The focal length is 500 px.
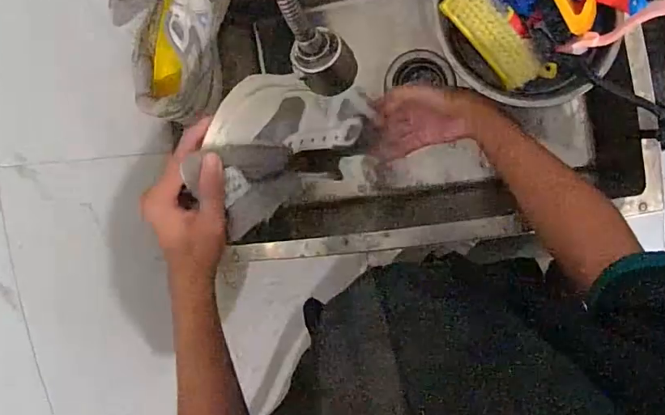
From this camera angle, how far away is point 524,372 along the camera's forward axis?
29.7 centimetres

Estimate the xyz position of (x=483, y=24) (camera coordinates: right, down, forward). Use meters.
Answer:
(0.152, -0.180, 0.457)

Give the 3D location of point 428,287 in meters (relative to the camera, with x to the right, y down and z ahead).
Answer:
(0.074, 0.063, 0.382)

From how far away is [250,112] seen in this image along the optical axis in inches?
17.23

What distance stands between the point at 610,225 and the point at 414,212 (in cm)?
45.0

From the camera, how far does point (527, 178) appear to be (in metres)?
0.455

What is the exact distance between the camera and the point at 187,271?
0.417m

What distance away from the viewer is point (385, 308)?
36.4 centimetres

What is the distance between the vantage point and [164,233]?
42.0 cm

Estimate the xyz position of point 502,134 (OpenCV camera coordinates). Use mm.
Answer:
(173, -71, 482)

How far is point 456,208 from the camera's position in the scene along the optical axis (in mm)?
825

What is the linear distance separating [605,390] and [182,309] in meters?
0.349

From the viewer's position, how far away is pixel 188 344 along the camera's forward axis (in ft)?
1.408

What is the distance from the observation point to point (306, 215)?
2.759ft
